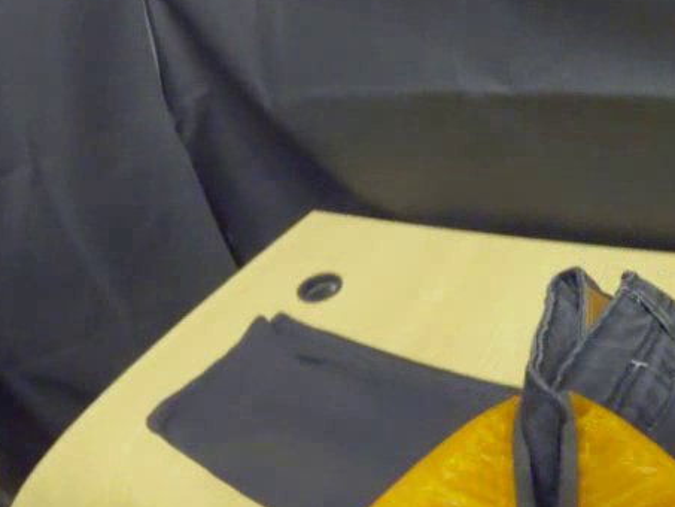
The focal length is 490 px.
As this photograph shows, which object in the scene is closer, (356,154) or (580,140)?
(580,140)

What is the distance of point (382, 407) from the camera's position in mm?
349

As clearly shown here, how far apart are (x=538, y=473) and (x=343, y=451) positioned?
0.25 m

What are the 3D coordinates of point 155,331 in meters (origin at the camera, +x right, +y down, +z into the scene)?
(-0.350, 0.163, 0.840)

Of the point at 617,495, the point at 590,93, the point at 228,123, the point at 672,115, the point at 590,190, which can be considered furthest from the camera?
the point at 228,123

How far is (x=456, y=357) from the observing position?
38.1cm

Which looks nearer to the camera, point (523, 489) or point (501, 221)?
point (523, 489)

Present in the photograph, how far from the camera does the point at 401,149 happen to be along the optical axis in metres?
0.52

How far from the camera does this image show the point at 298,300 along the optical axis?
52.3 centimetres

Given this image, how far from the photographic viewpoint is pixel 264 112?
0.63m

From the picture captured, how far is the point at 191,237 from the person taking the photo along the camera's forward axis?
818 millimetres

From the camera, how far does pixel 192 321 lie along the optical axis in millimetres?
550

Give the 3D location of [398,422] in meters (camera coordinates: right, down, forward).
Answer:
(0.034, 0.138, 0.330)

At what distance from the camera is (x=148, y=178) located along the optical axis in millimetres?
750

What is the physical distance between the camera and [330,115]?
55.3 centimetres

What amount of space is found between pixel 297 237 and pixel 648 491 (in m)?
0.59

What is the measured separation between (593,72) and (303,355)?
0.38 metres

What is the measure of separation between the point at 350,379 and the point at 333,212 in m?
0.34

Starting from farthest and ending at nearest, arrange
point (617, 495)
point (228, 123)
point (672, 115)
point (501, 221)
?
point (228, 123), point (501, 221), point (672, 115), point (617, 495)

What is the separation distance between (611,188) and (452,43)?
0.728ft

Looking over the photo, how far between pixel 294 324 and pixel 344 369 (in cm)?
9.3

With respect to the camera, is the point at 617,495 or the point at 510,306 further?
the point at 510,306

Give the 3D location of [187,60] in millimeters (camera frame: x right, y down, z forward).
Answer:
(-265, -316, 680)
